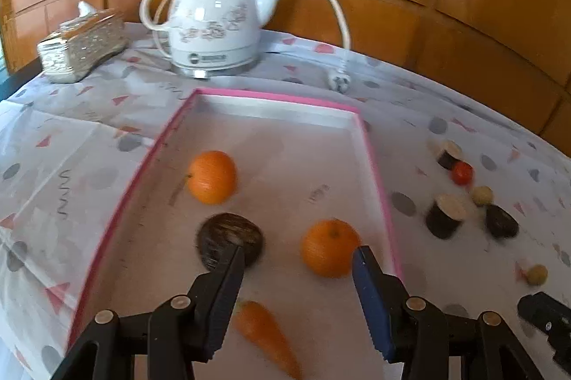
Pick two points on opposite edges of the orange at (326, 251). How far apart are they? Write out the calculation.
Physical size ≈ 3.7 cm
Endpoints: (318, 274), (339, 220)
Size in pixels = √((339 - 318)² + (274 - 220)²) = 58 px
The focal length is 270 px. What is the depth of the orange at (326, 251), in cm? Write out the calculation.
Depth = focal length · physical size / size in pixels = 270 · 3.7 / 58 = 17.2 cm
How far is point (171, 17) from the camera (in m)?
0.312
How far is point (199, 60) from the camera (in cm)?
34.7
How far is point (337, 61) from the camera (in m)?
0.444
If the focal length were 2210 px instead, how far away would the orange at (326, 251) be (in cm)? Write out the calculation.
Depth = focal length · physical size / size in pixels = 2210 · 3.7 / 58 = 141.0 cm
